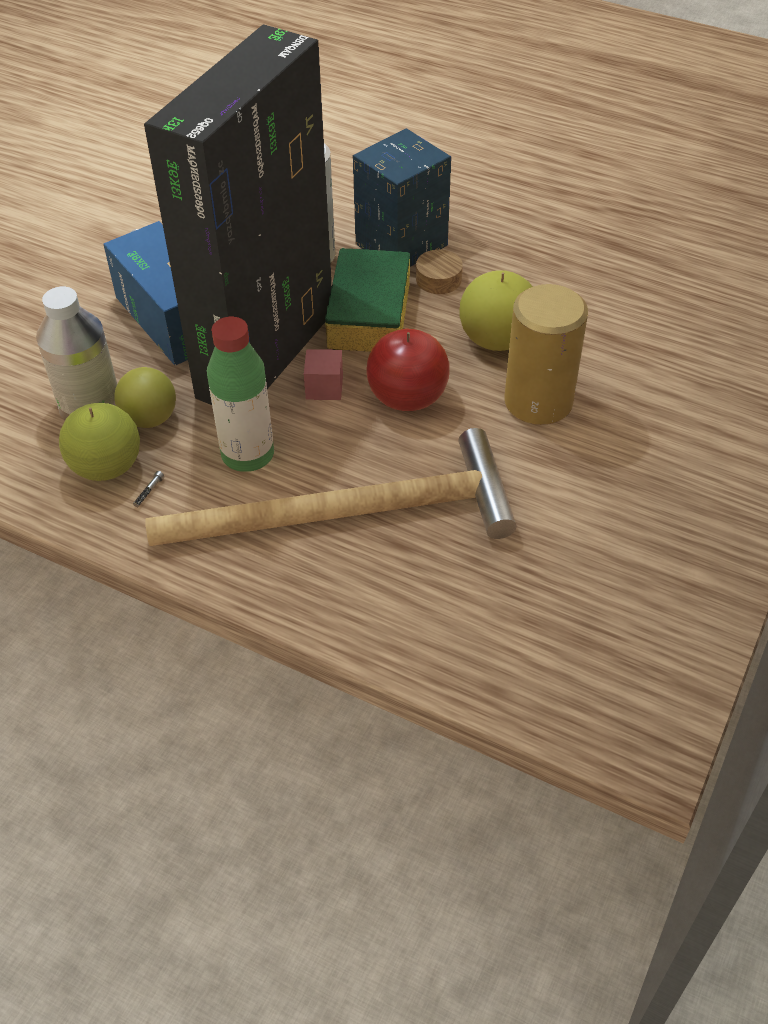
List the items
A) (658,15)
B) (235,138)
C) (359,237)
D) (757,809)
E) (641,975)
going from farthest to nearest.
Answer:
1. (658,15)
2. (641,975)
3. (359,237)
4. (235,138)
5. (757,809)

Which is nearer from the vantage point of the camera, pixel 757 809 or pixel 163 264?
pixel 757 809

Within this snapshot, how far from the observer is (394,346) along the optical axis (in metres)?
1.080

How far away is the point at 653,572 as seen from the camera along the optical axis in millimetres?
1001

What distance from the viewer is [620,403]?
1.130m

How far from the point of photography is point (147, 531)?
3.296ft

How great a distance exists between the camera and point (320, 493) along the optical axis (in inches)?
40.52

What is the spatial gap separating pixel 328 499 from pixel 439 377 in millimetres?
163

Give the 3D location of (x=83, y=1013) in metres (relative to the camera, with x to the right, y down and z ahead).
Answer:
(-0.354, 0.591, 1.380)

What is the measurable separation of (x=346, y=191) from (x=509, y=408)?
394 millimetres

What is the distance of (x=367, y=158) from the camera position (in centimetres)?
119.6

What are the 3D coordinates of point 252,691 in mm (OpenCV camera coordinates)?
(-186, 254, 1656)

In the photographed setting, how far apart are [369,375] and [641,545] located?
11.60 inches

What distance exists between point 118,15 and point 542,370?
36.90 inches

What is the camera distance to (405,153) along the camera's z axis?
1.201m

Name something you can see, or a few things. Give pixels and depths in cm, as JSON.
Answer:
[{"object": "bottle", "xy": [74, 353], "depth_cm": 104.5}, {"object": "sponge", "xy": [366, 298], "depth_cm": 117.0}]

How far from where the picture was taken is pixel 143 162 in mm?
1390

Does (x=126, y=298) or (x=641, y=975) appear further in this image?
(x=641, y=975)
